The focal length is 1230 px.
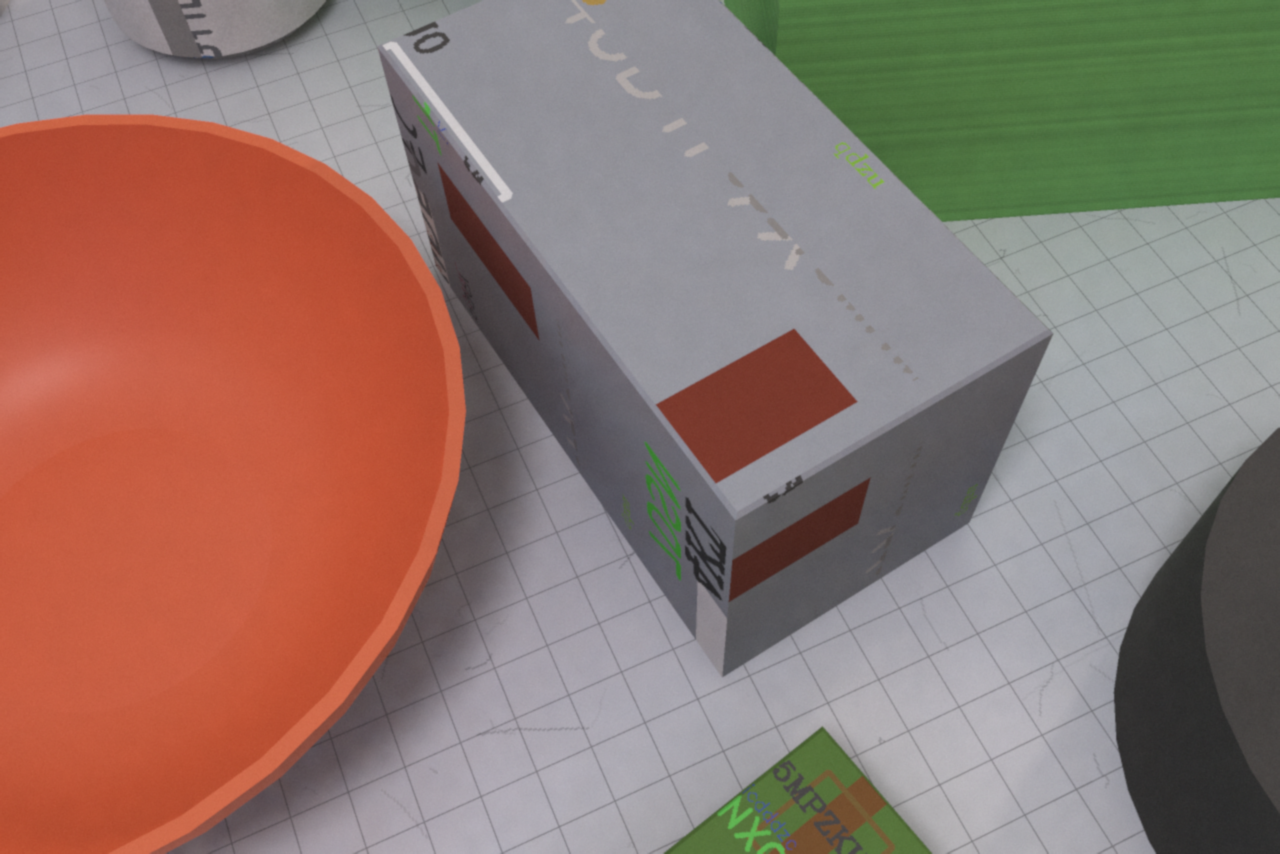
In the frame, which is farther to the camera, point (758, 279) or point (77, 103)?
point (77, 103)

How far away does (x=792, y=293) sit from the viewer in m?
0.210

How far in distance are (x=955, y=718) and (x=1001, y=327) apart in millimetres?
84

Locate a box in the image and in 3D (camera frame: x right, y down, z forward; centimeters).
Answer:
[711, 299], at (1.2, -2.2, 21.0)

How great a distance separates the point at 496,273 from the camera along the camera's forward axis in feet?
0.821

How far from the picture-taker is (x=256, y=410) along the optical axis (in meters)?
0.279

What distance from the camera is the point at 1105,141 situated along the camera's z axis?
0.289m

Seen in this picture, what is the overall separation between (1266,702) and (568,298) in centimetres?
13.0

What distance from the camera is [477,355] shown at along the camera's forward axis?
0.292m

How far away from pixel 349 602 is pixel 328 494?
31mm

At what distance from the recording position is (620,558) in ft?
0.865

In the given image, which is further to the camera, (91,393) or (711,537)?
(91,393)

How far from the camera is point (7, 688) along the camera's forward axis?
0.248m

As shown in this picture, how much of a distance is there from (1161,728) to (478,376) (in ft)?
0.532

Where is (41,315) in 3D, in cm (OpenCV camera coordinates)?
(-13.6, -2.5, 27.9)

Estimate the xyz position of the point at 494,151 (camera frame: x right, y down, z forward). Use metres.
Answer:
(-0.027, -0.051, 0.229)

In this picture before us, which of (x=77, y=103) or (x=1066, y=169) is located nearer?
(x=1066, y=169)

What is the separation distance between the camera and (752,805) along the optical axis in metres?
0.209
